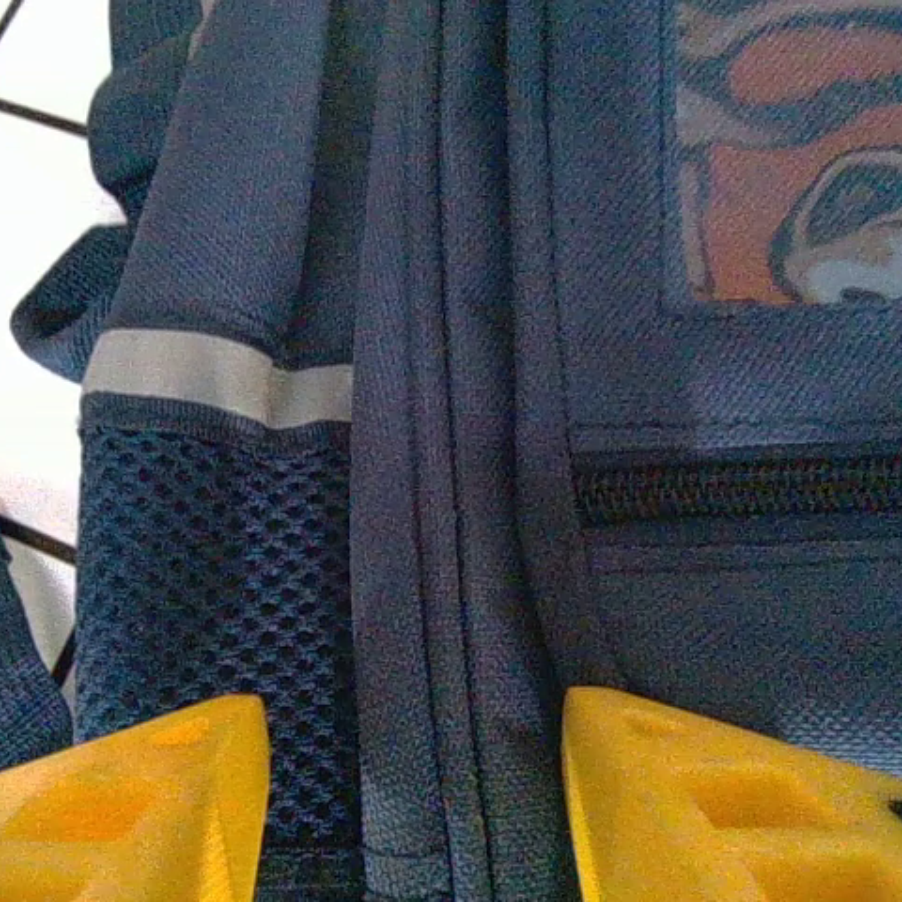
Seen from my wrist camera, is the zipper at <878, 483> above or below my line, and how far? Tell me briefly. Shift 1.2 inches up to line up.
How far laterally do the gripper fingers have to travel to be aligned with the zipper at <878, 483>? Tell me briefly. Close to 2.2 inches right.
Estimate how much forward motion is left before the fingertips draw even with the zipper at <878, 483>. Tell me briefly. 0.4 inches forward.
